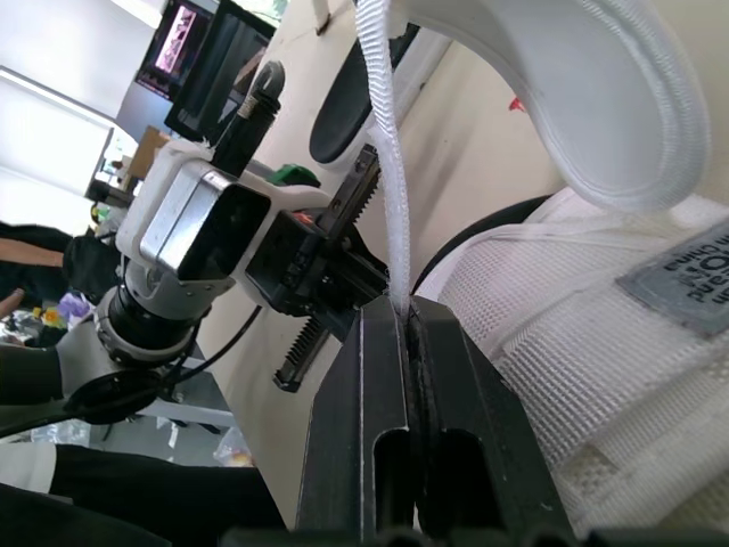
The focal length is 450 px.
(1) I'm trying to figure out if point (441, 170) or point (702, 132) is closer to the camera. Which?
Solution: Point (702, 132).
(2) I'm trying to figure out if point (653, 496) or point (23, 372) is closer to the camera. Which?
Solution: Point (653, 496).
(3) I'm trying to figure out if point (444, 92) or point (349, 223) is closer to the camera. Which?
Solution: Point (349, 223).
